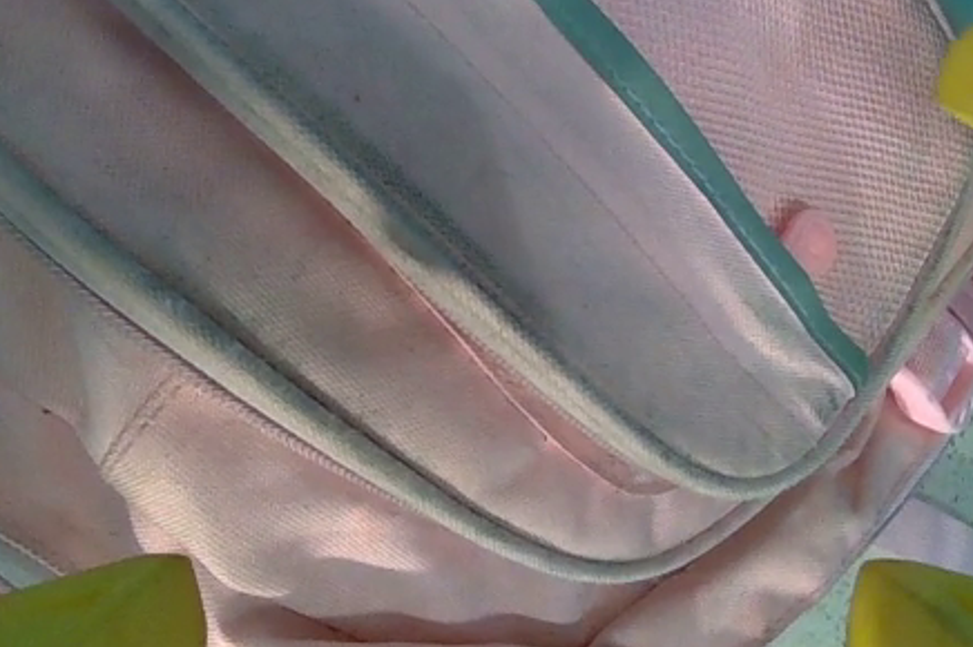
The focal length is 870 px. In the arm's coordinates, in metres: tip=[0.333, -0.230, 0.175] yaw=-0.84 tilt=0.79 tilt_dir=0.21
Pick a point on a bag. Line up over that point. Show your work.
Bag: at (405, 190)
Where the gripper would land: (356, 548)
Error right in the picture ≈ -0.003 m
Error up in the picture ≈ 0.056 m
Picture right, in the arm's axes = (cos(yaw), sin(yaw)) = (cos(-0.84), sin(-0.84)) = (0.667, -0.745)
Picture up, in the arm's axes = (-sin(yaw), cos(yaw)) = (0.745, 0.667)
Move = error right × picture right + error up × picture up = -0.003 × (0.667, -0.745) + 0.056 × (0.745, 0.667) = (0.040, 0.040) m
Target = tip + move = (0.333, -0.230) + (0.040, 0.040) = (0.373, -0.190) m
Length of the move = √(0.040² + 0.040²) = 0.057 m
Lined up already (within 0.02 m)? 0.057 ≥ 0.02, so no
